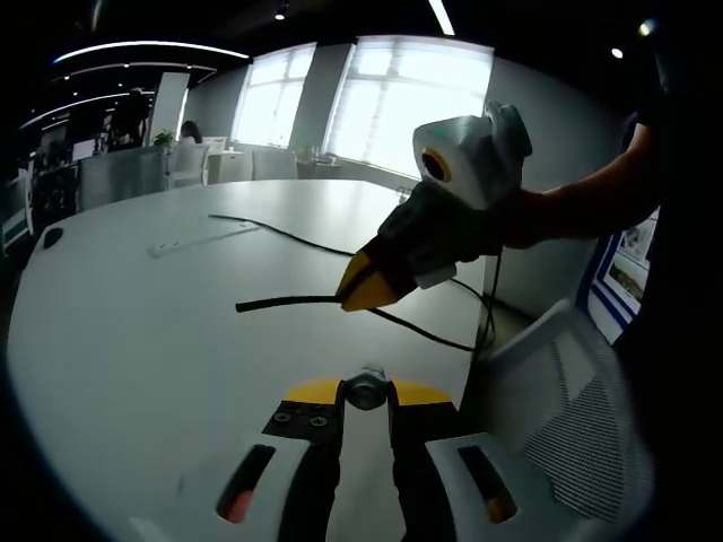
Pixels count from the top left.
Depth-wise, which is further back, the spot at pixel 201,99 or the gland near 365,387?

the spot at pixel 201,99

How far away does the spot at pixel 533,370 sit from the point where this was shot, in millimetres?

253 millimetres

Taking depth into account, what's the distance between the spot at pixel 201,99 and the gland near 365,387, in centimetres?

714.2 centimetres

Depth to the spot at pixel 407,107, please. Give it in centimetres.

216.0 centimetres

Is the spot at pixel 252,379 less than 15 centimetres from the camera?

no

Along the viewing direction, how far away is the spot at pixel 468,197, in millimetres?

144 millimetres

